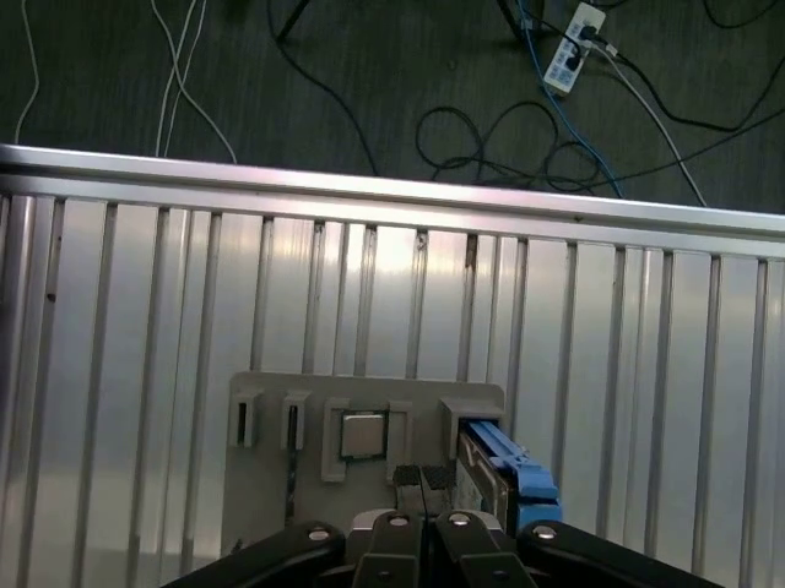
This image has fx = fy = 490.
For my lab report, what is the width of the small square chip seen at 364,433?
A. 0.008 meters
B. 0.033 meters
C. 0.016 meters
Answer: B
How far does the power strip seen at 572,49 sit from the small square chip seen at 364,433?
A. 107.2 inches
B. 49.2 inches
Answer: B
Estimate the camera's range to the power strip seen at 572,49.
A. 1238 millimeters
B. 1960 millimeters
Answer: A
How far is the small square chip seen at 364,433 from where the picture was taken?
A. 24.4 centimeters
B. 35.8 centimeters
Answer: B
